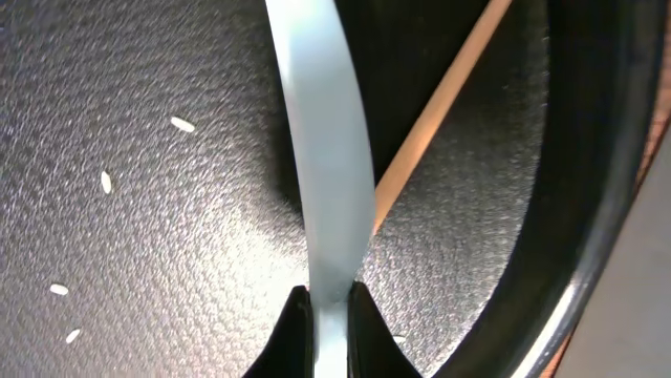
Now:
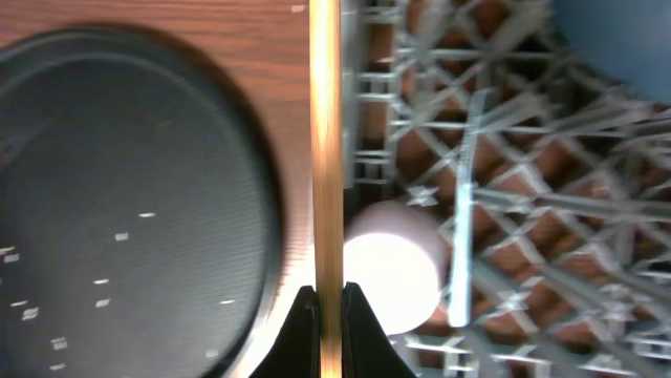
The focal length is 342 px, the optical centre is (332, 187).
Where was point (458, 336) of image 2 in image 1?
out of view
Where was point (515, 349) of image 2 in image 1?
out of view
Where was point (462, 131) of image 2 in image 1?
out of view
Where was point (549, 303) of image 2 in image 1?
out of view
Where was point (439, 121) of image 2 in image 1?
out of view
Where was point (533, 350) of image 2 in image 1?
out of view
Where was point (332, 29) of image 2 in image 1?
moved
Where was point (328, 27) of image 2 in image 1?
moved
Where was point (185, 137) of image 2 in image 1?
out of view
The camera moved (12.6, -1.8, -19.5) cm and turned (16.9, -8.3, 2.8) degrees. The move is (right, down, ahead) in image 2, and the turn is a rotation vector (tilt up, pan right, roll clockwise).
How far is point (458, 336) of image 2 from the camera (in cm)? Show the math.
Match in image 1: out of view, so can't triangulate
Estimated depth ~ 26.6 cm
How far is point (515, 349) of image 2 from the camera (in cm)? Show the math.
Match in image 1: out of view, so can't triangulate
Estimated depth ~ 26.3 cm
